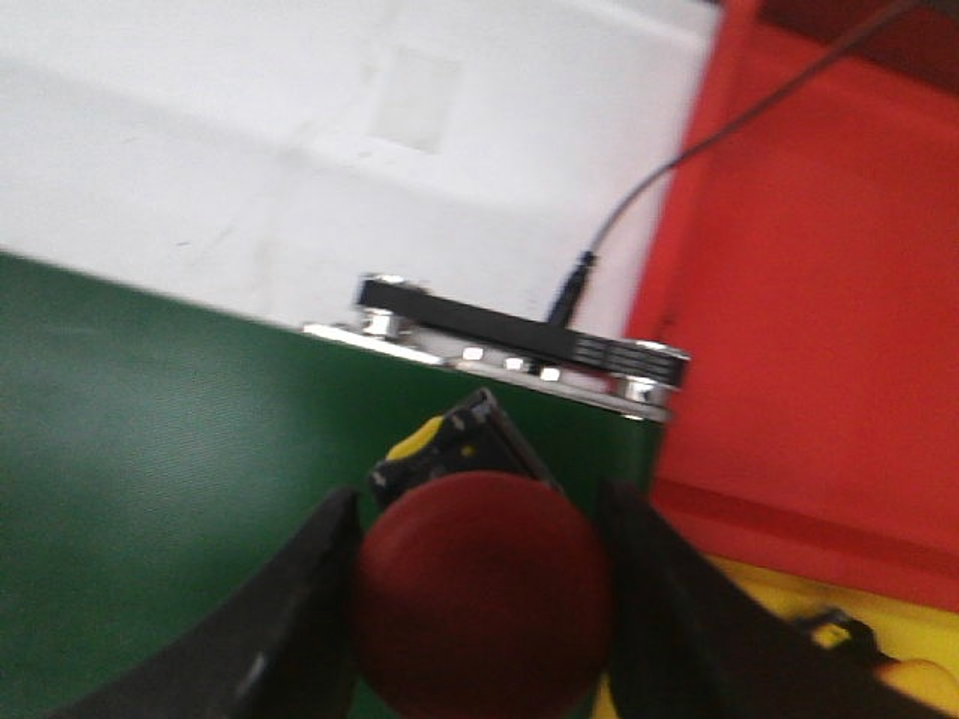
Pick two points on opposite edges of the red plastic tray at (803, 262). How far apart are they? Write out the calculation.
True size ≈ 21.1 cm
Opposite edges: (794, 96), (794, 572)
Apparent size = 572 − 96 = 476 px
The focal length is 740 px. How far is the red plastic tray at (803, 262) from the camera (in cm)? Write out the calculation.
Distance from the camera = focal length × true size ÷ apparent size = 740 × 21.1 ÷ 476 = 32.8 cm
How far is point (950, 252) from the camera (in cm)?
35.3
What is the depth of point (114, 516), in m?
0.22
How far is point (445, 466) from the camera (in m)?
0.11
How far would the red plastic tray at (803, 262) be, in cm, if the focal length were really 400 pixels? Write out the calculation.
Distance from the camera = focal length × true size ÷ apparent size = 400 × 21.1 ÷ 476 = 17.7 cm
